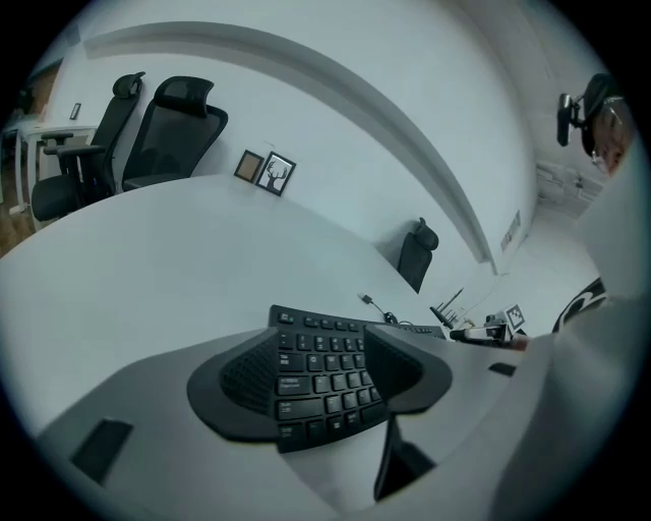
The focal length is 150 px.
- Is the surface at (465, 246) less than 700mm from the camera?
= no
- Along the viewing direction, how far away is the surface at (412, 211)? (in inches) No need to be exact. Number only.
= 41
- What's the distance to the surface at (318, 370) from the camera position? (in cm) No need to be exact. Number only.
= 12
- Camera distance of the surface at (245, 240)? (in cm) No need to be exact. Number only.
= 29
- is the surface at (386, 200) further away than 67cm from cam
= yes
